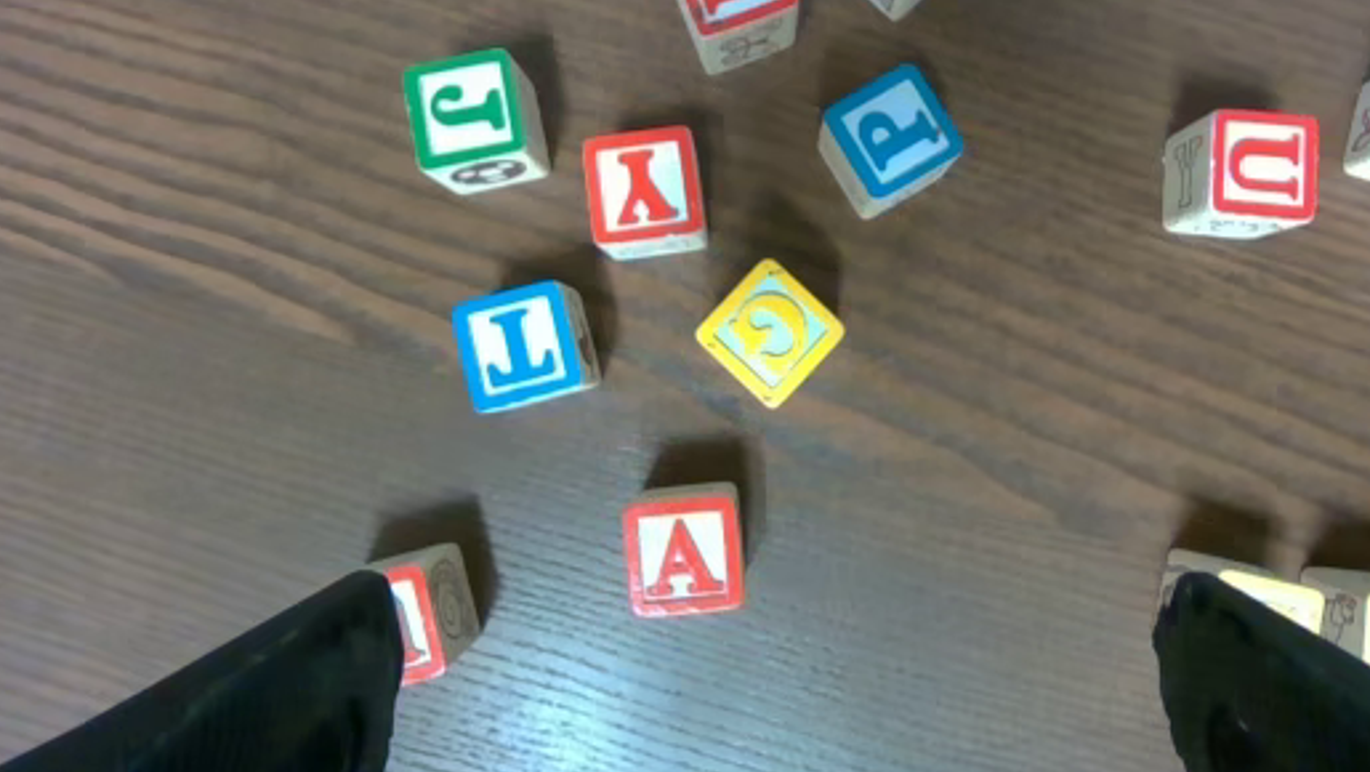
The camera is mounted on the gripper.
1. Can the hand, opened 0.6 inches, get around the block seen at (770, 331)? (yes/no)
no
